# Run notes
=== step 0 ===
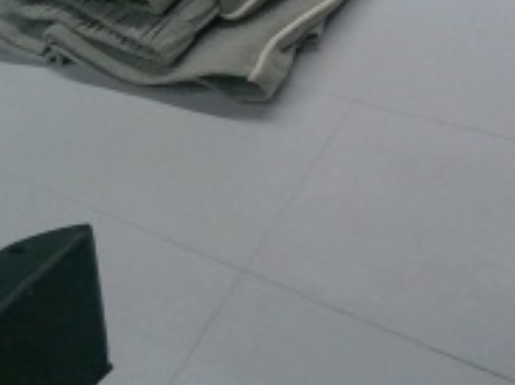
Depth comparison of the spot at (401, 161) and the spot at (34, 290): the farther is the spot at (401, 161).
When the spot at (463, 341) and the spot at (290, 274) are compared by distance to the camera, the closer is the spot at (463, 341).
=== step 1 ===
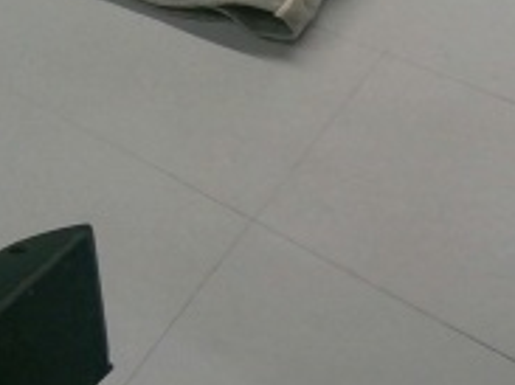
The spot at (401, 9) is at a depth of 26.3 centimetres.
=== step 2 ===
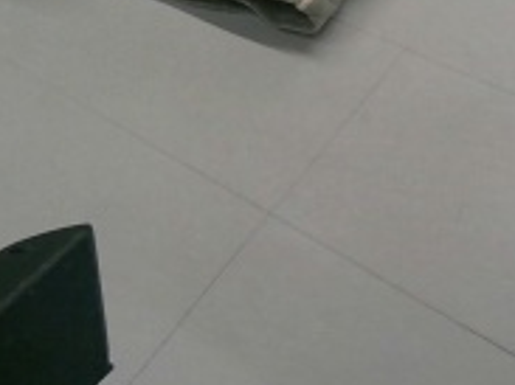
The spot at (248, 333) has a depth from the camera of 19.6 centimetres.
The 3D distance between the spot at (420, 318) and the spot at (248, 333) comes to 5.4 centimetres.
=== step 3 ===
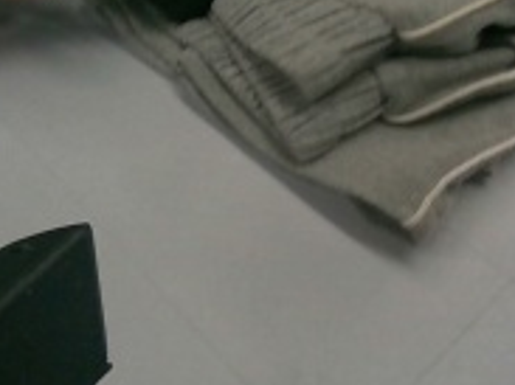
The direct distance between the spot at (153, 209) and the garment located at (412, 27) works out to 12.1 centimetres.
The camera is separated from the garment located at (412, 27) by 21.9 centimetres.
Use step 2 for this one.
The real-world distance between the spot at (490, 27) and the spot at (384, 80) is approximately 5.3 centimetres.
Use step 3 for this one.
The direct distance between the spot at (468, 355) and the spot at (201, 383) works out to 9.0 centimetres.
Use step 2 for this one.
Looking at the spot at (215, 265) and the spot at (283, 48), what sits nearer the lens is the spot at (215, 265).
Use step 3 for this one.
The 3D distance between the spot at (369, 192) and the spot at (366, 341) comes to 5.2 centimetres.
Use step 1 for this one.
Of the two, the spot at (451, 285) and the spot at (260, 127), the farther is the spot at (260, 127).
